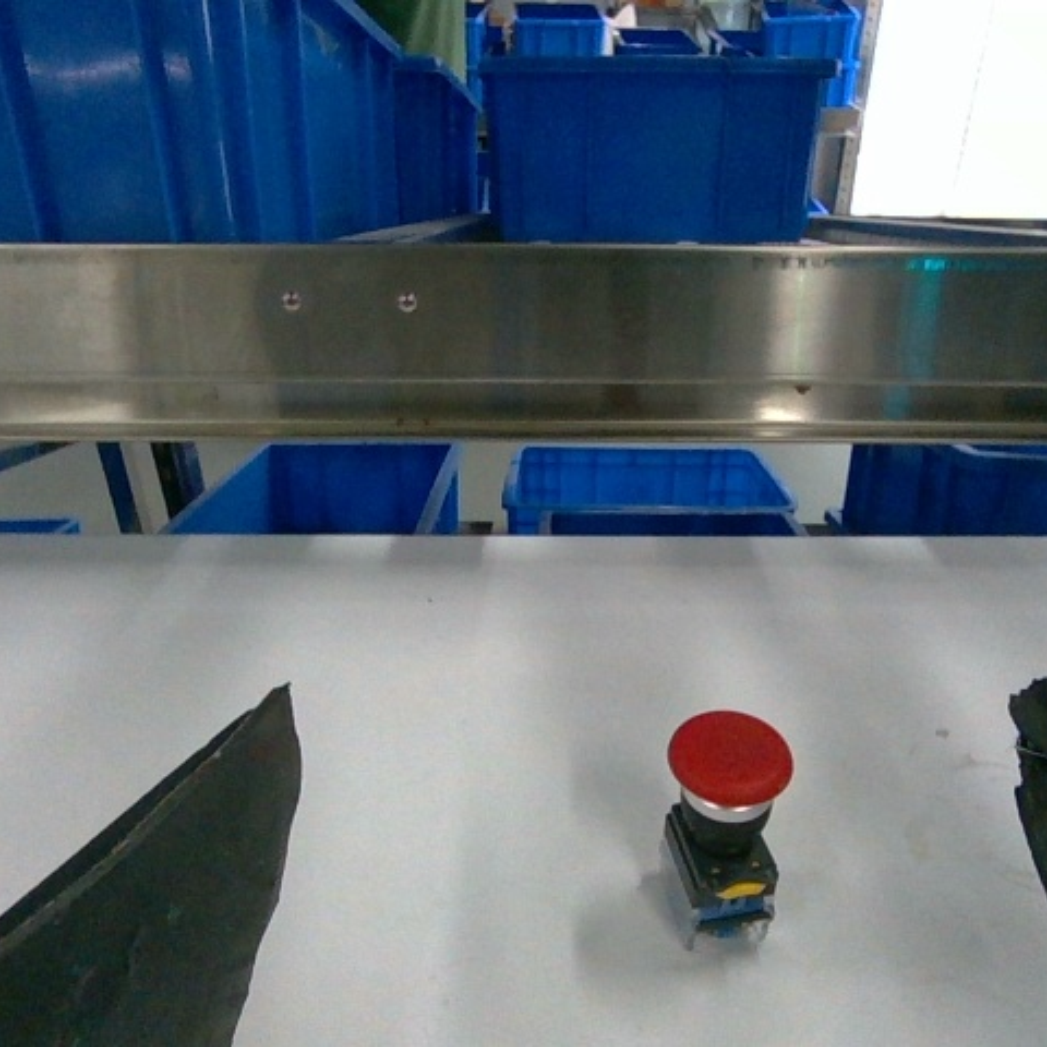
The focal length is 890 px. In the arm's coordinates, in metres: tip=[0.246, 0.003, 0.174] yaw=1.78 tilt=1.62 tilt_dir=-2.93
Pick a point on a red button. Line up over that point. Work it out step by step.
Red button: at (727, 819)
Where the gripper would land: below the image
Error right in the image ≈ 0.039 m
Error up in the image ≈ 0.116 m
Image right, in the arm's axes = (cos(yaw), sin(yaw)) = (cos(1.78), sin(1.78)) = (-0.208, 0.978)
Image up, in the arm's axes = (-sin(yaw), cos(yaw)) = (-0.978, -0.208)
Move = error right · image right + error up · image up = 0.039 · (-0.208, 0.978) + 0.116 · (-0.978, -0.208) = (-0.122, 0.014) m
New position = tip + move = (0.246, 0.003) + (-0.122, 0.014) = (0.124, 0.017) m
Length of the move = √((-0.122)² + 0.014²) = 0.123 m
Lined up already (within 0.02 m)? 0.123 ≥ 0.02, so no
